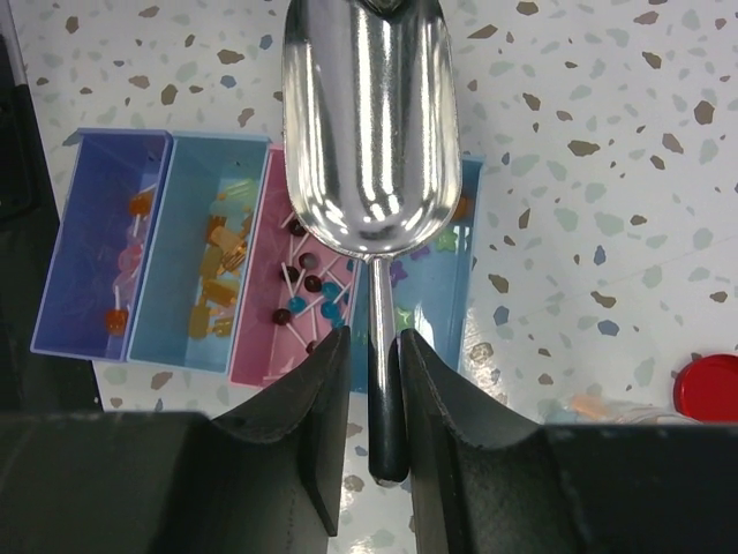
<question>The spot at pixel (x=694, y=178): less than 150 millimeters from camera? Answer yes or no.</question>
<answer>No</answer>
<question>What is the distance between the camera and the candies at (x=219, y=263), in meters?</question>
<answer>0.376</answer>
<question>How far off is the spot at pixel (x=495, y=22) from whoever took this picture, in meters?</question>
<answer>0.400</answer>
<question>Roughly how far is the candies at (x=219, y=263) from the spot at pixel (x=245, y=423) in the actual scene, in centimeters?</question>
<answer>32.3</answer>
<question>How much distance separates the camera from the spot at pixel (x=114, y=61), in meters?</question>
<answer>0.431</answer>
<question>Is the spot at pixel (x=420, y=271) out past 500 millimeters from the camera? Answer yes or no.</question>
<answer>No</answer>
